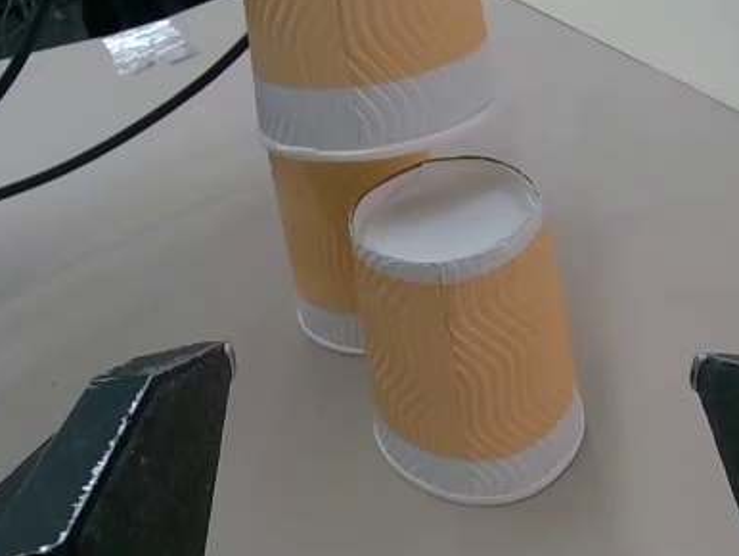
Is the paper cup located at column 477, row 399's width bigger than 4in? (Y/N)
N

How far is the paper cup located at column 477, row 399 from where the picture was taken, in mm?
205mm

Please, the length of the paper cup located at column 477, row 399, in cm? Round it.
10cm

